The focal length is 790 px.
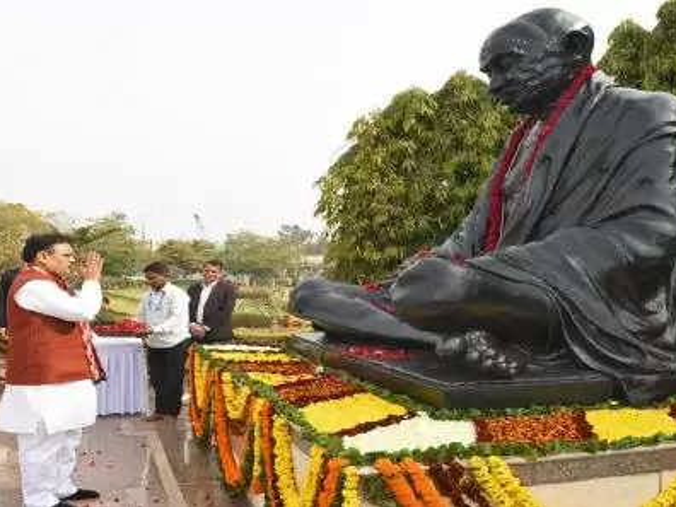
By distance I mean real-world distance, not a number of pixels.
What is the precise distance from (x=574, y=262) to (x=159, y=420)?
4400 mm

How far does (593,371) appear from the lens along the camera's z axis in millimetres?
3368

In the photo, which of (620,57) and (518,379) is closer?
(518,379)

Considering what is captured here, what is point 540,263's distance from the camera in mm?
3312

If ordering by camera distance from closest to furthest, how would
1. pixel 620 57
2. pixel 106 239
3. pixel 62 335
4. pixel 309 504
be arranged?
pixel 309 504
pixel 62 335
pixel 620 57
pixel 106 239

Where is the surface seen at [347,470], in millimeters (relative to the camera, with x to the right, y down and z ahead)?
(28, 681, 2491)

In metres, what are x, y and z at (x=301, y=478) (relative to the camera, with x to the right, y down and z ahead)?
(-0.14, 0.88, 3.08)

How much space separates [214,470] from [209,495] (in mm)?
622

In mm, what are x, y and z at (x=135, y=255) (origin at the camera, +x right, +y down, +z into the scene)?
(-12398, 103, 47685)

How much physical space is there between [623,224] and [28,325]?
2.83 metres

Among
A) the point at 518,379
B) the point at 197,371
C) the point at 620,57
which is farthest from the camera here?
the point at 620,57

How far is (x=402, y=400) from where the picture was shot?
3323 millimetres

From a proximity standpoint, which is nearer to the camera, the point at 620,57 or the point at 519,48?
the point at 519,48

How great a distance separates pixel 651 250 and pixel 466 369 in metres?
0.92

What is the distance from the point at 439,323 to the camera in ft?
10.7

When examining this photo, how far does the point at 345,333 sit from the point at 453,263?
1.02 m

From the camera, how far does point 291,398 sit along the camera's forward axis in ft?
11.1

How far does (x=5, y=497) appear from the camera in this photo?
168 inches

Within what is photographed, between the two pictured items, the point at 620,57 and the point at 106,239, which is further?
the point at 106,239

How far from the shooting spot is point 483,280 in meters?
3.17

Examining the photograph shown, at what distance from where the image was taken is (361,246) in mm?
18386

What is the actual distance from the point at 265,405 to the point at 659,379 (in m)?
1.66

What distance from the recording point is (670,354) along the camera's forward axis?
3551mm
